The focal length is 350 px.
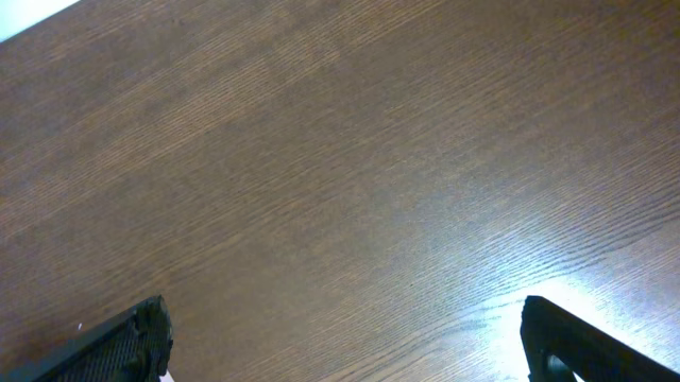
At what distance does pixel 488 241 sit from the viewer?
308 millimetres

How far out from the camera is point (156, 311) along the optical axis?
0.287 ft

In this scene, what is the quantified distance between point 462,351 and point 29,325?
38.7 centimetres

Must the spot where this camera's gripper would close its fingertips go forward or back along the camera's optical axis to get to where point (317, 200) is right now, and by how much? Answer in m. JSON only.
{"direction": "forward", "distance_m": 0.209}

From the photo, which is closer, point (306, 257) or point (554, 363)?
point (554, 363)

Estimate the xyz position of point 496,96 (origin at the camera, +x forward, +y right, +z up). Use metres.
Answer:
(0.303, 0.141, 0.083)

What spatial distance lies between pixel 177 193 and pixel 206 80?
10.2 centimetres

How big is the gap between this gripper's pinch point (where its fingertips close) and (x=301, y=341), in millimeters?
238

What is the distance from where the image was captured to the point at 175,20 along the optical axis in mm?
294

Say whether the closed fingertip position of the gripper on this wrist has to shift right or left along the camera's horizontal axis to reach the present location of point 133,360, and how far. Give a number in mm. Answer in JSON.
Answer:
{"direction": "left", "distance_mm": 47}

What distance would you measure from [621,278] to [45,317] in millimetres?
520

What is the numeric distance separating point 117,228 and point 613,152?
1.468ft

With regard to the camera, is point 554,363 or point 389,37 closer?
point 554,363

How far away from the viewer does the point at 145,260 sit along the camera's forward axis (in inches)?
11.89

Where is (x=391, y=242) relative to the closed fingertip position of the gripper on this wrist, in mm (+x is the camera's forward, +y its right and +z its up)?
(212, 49, -12)

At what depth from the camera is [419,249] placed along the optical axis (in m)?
0.307

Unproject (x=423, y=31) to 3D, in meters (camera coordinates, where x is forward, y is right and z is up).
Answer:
(0.300, 0.075, 0.138)

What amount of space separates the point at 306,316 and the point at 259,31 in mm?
254

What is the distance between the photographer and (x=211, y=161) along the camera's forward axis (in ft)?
0.984

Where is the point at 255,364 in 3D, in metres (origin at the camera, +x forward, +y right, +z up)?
(0.308, -0.073, -0.157)

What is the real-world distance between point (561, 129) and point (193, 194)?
331mm

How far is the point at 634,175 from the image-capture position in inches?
12.17

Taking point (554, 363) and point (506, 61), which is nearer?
point (554, 363)

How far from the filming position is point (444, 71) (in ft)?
0.989

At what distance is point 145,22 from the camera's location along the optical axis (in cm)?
29.4
